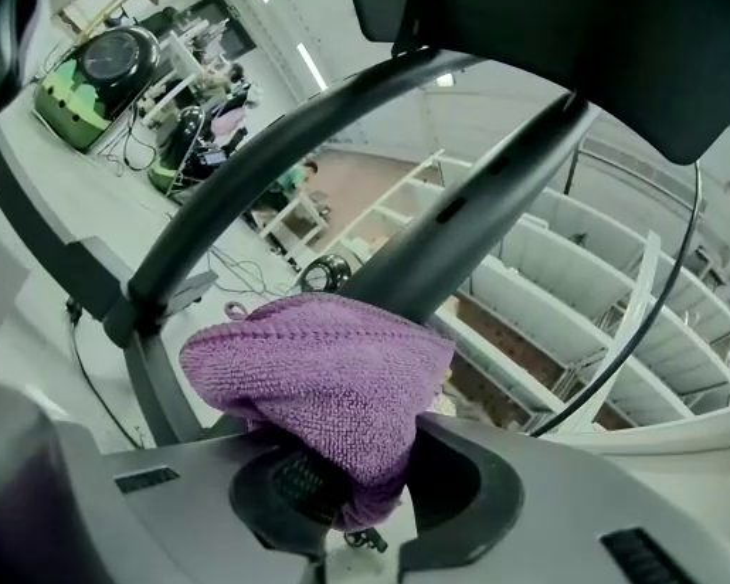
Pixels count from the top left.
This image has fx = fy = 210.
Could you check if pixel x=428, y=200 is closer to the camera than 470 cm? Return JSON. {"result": true}
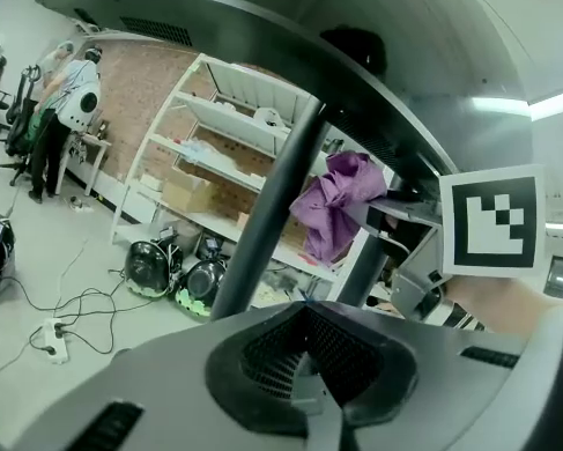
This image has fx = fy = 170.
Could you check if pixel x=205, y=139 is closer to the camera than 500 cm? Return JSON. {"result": true}
